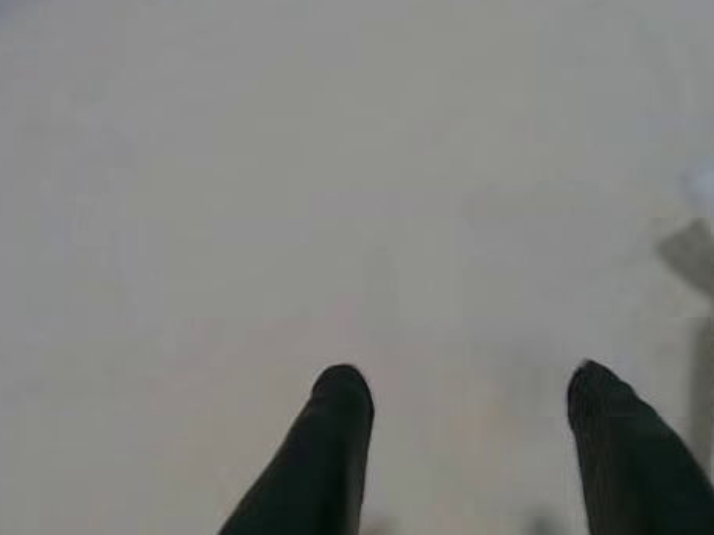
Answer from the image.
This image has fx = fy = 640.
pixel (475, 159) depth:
275 mm.
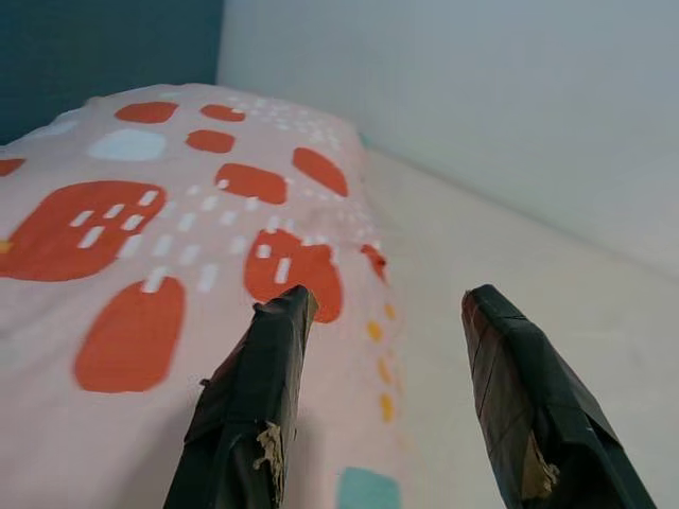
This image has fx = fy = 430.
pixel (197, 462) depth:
61 mm.
